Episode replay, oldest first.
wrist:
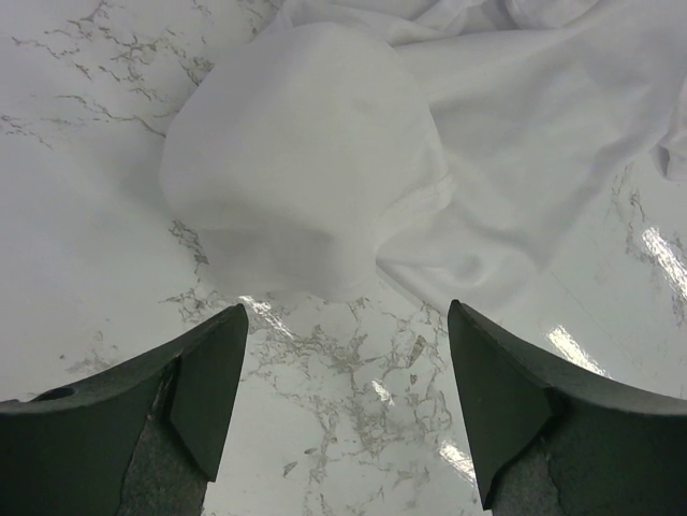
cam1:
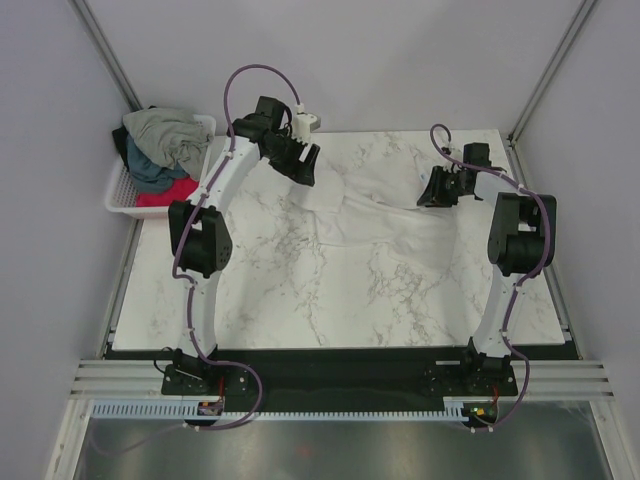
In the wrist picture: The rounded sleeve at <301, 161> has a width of 156 mm.
